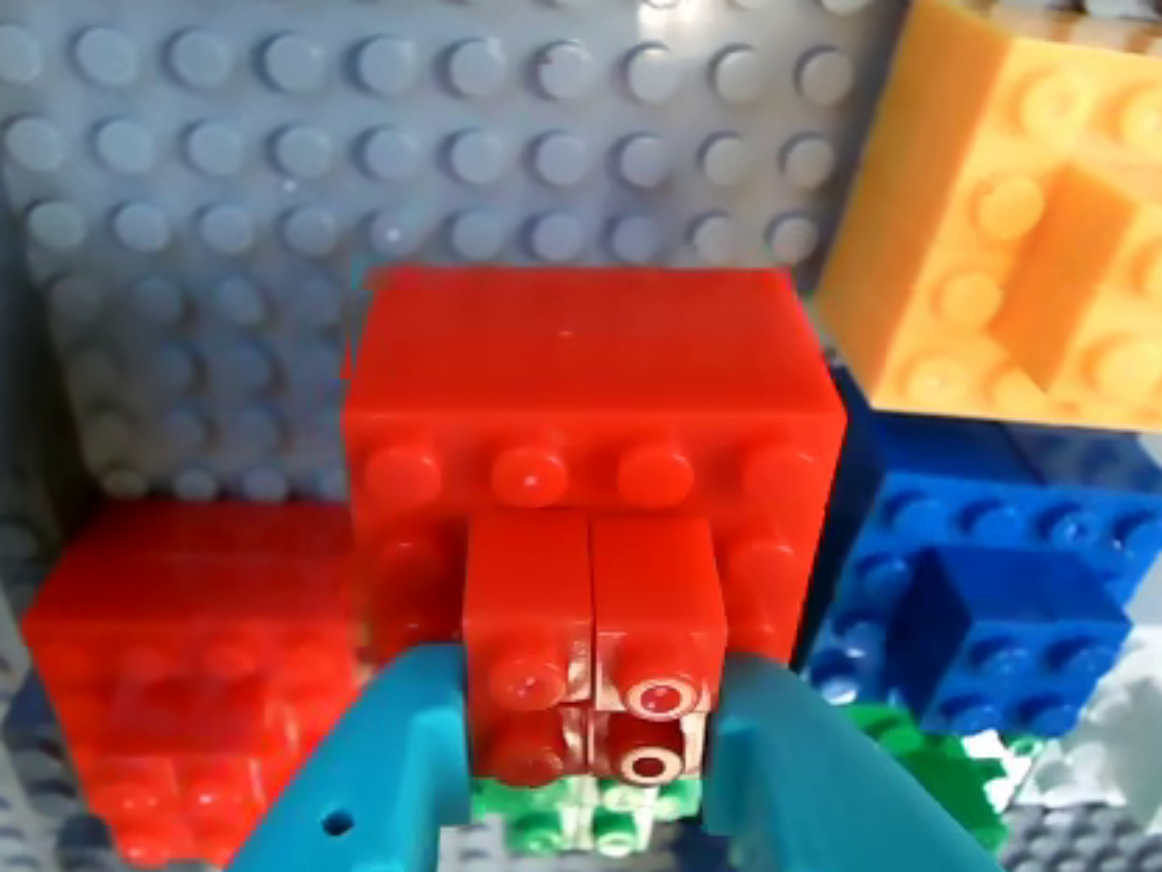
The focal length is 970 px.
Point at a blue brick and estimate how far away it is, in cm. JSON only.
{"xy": [1004, 644], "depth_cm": 8.3}
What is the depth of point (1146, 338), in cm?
6.7
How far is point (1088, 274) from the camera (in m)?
0.067
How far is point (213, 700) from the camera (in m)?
0.090
